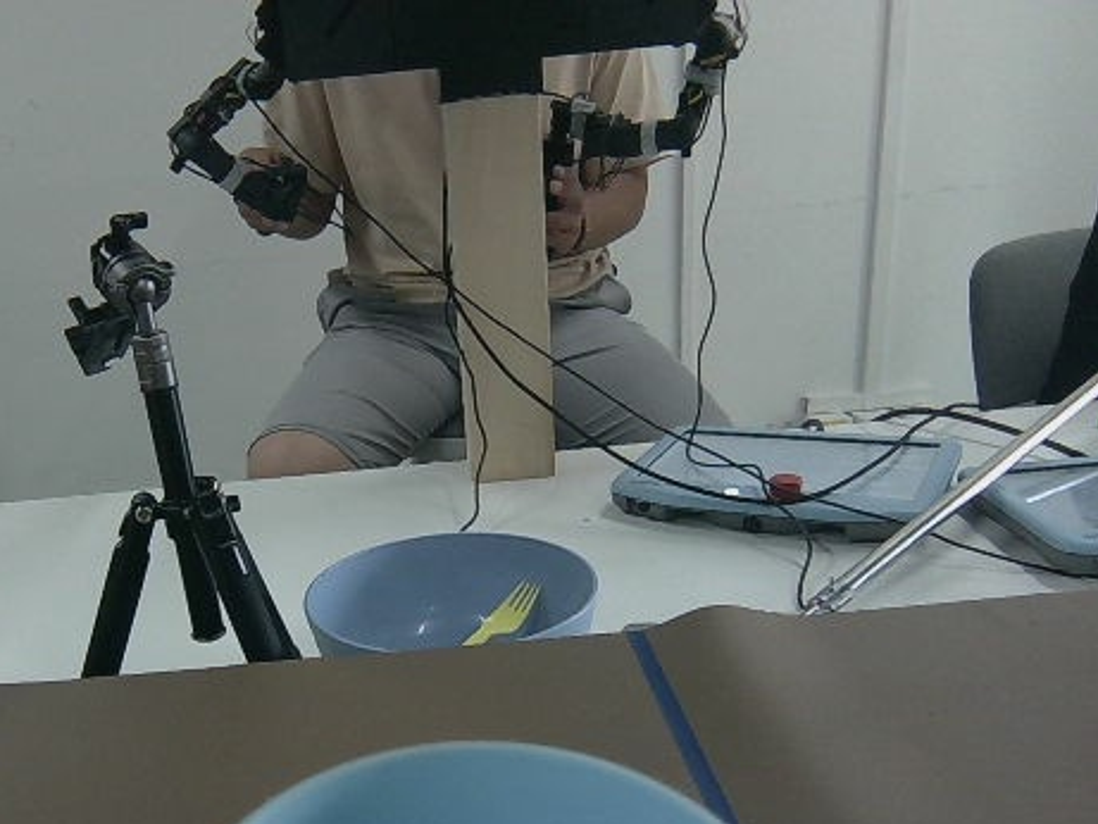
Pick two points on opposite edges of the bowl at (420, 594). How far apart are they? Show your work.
Physical span: about 19.5 cm
Opposite edges: (305, 603), (594, 577)
Span in the image = sqrt((594 - 305)^2 + (603 - 577)^2) = 290 px
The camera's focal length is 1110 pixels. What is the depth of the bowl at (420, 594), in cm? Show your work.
Distance from the camera = focal length * physical span / span in the image = 1110 * 19.5 / 290 = 74.6 cm
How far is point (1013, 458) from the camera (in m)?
0.986
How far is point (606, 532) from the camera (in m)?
1.047
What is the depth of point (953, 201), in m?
2.370
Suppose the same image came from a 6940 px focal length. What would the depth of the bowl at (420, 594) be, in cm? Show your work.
Distance from the camera = focal length * physical span / span in the image = 6940 * 19.5 / 290 = 466.7 cm
